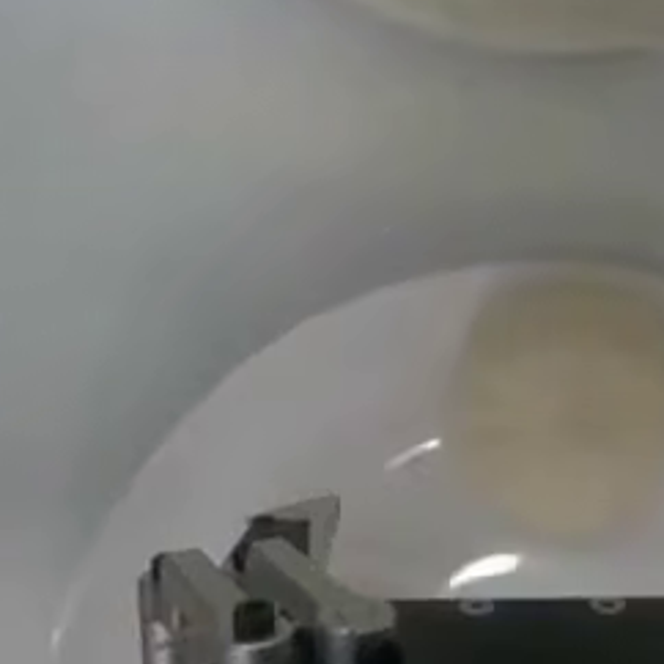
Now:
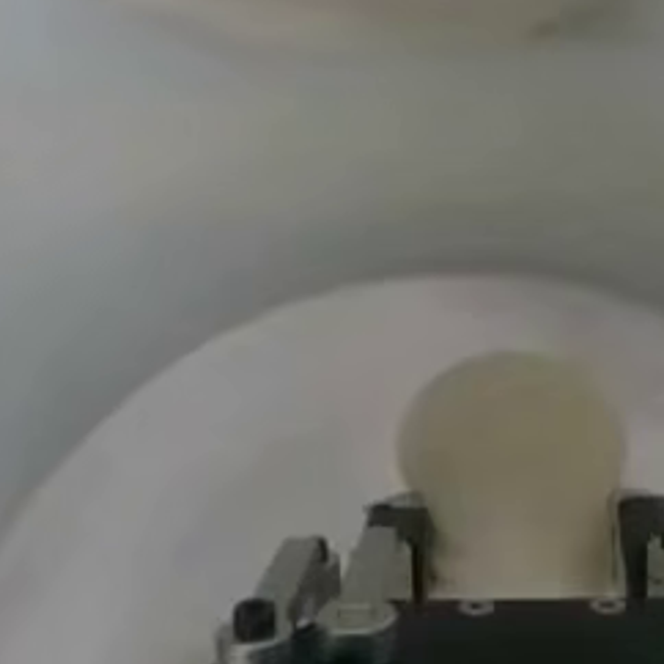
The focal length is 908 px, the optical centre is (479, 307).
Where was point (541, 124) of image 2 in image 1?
[646, 136]
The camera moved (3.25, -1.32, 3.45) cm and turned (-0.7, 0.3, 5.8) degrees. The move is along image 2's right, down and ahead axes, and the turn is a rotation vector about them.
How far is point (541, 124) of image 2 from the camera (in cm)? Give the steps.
In image 1: (646, 136)
Lens distortion: small
Corrected for the turn = (646, 136) rotated by (0.7, -0.3, -5.8) degrees = (623, 109)
Disparity in x = 623 - 541 = 82 px
Pixels from centre = 623 - 479 = 144 px
Depth = (focal length · move right - pixels from centre · move ahead) / disparity = (908 · 3.25 - 144 · 3.45) / 82 = (2951 - 496.8) / 82 = 2454.2 / 82 = 29.9 cm
